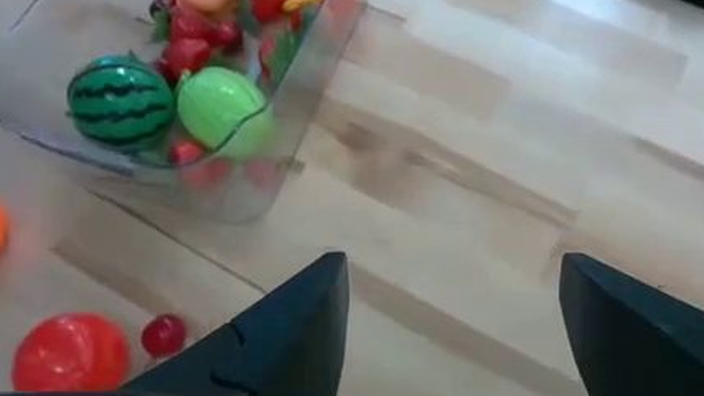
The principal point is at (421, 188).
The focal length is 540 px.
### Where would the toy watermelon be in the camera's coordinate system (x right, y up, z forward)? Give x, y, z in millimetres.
(-179, 51, 322)

